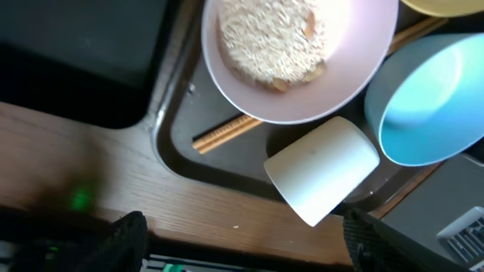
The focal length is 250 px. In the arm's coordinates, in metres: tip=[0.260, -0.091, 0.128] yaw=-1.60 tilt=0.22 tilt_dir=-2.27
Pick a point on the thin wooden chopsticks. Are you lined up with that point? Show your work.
Thin wooden chopsticks: at (228, 131)
Where the gripper would land: (215, 86)
Gap right in the image ~ 0.008 m
Gap up in the image ~ -0.046 m
Image right, in the arm's axes = (cos(yaw), sin(yaw)) = (cos(-1.60), sin(-1.60)) = (-0.029, -1.000)
Image up, in the arm's axes = (-sin(yaw), cos(yaw)) = (1.000, -0.029)
Move = gap right * image right + gap up * image up = 0.008 * (-0.029, -1.000) + (-0.046) * (1.000, -0.029) = (-0.046, -0.007) m
New position = tip + move = (0.260, -0.091) + (-0.046, -0.007) = (0.214, -0.098) m
Distance to move = sqrt((-0.046)**2 + (-0.007)**2) = 0.047 m
Lined up (within 0.02 m)? 0.047 >= 0.02, so no
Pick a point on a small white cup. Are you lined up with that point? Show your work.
Small white cup: at (321, 170)
Where the gripper would land: (215, 86)
Gap right in the image ~ 0.081 m
Gap up in the image ~ -0.057 m
Image right, in the arm's axes = (cos(yaw), sin(yaw)) = (cos(-1.60), sin(-1.60)) = (-0.029, -1.000)
Image up, in the arm's axes = (-sin(yaw), cos(yaw)) = (1.000, -0.029)
Move = gap right * image right + gap up * image up = 0.081 * (-0.029, -1.000) + (-0.057) * (1.000, -0.029) = (-0.059, -0.079) m
New position = tip + move = (0.260, -0.091) + (-0.059, -0.079) = (0.201, -0.170) m
Distance to move = sqrt((-0.059)**2 + (-0.079)**2) = 0.099 m
Lined up (within 0.02 m)? 0.099 >= 0.02, so no
